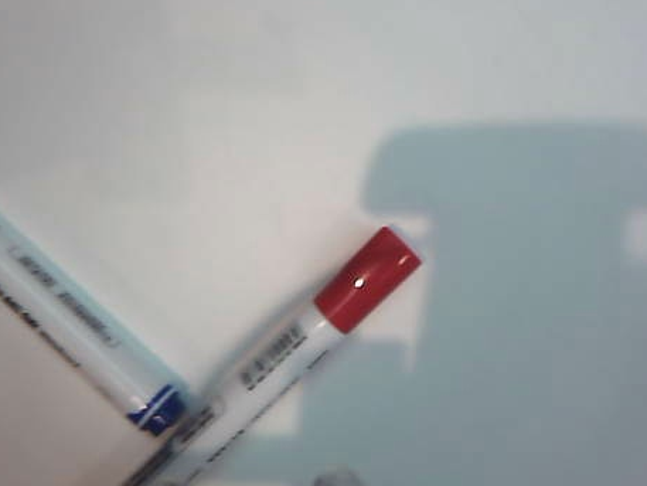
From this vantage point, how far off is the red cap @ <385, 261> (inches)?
Maybe 7.3 inches.
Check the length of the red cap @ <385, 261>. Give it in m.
around 0.031 metres
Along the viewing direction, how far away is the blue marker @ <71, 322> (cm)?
Maybe 19.6 centimetres.
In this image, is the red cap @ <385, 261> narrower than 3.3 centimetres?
yes
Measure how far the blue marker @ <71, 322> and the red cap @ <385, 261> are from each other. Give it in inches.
Looks like 3.8 inches.
